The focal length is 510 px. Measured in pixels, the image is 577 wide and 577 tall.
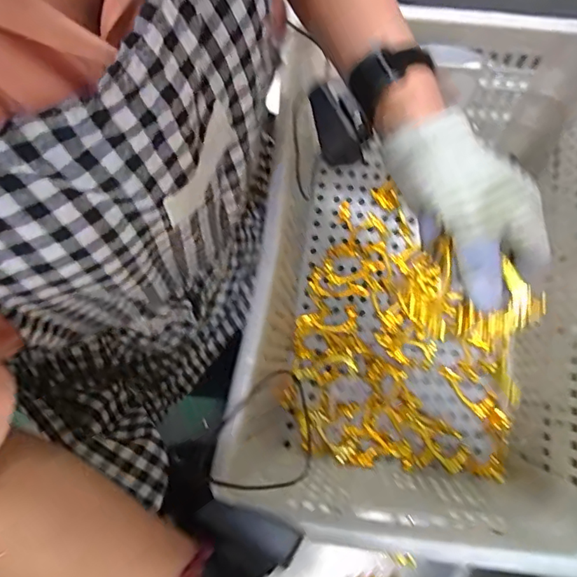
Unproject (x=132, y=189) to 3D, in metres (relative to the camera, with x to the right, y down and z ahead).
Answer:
(-0.071, -0.046, 0.239)

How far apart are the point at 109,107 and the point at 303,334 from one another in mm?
557

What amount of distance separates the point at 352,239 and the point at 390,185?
0.100 metres

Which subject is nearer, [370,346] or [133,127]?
[133,127]

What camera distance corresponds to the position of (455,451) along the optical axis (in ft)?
2.228

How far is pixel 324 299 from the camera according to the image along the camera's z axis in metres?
0.745

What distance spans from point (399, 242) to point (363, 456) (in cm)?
30.8

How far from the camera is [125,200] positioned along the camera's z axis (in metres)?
0.241

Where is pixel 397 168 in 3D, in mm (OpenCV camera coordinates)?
(79, -86, 353)

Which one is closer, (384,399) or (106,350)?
(106,350)

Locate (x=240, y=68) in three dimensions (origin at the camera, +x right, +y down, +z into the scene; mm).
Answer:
(-26, -119, 273)

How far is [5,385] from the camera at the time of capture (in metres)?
0.248

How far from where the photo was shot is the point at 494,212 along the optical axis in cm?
31.7

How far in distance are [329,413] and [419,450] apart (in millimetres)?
134

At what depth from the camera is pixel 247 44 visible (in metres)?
0.268

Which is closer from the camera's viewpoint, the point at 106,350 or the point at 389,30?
the point at 389,30

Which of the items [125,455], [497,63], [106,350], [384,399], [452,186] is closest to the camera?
[452,186]

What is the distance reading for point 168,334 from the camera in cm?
51.6

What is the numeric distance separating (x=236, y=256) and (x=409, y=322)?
0.992ft

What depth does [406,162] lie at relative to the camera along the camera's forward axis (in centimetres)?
34.0

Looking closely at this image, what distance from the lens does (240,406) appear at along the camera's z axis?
471 mm

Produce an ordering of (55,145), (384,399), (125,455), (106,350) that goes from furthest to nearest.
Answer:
(384,399)
(106,350)
(125,455)
(55,145)

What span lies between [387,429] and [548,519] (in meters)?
0.239
